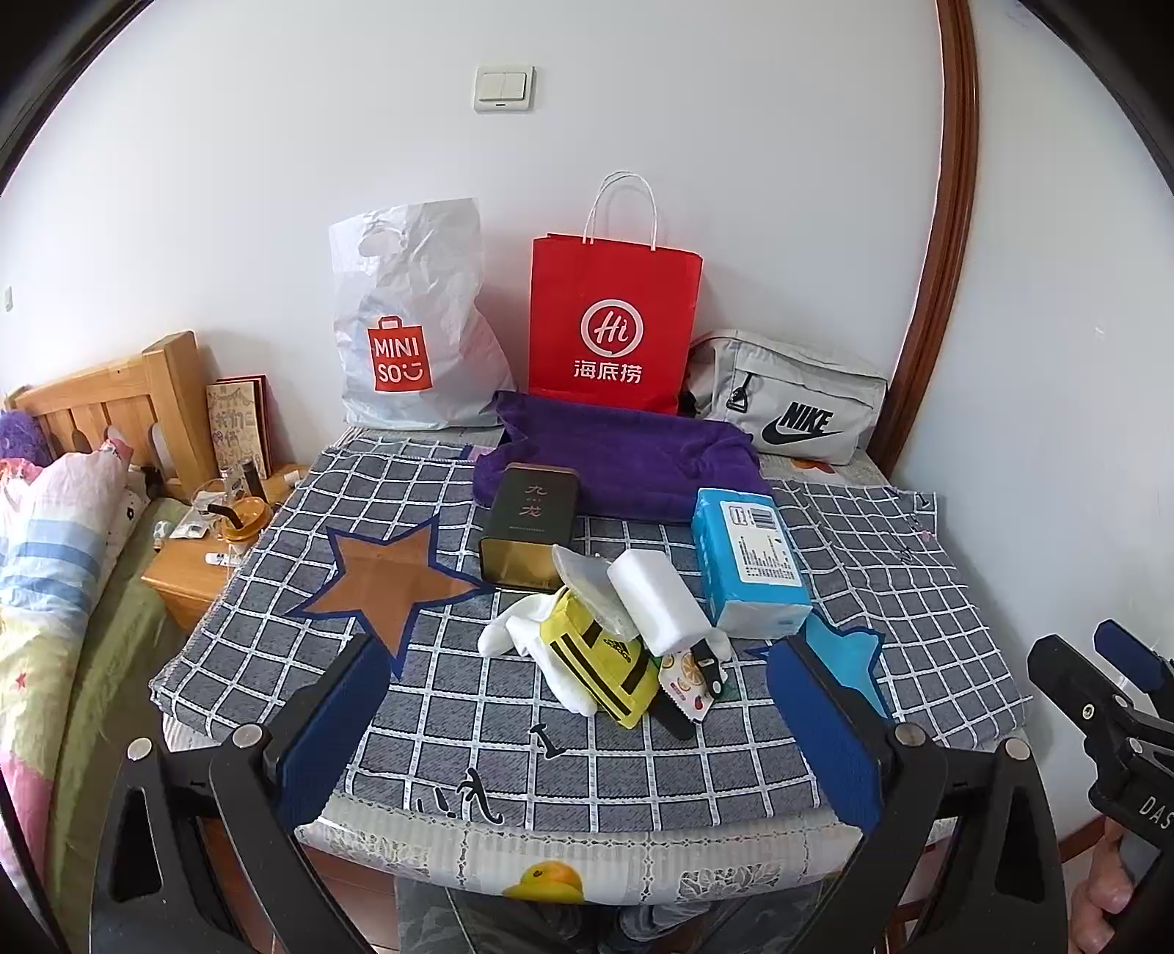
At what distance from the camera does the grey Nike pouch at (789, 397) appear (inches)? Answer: About 24 in.
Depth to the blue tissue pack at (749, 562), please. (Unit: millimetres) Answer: About 391 mm.
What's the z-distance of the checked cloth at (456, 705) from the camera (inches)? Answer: About 12 in.
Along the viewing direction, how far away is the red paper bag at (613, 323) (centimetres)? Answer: About 58 cm.
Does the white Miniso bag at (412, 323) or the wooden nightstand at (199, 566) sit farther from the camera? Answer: The wooden nightstand.
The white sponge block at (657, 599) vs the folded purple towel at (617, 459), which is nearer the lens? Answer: The white sponge block.
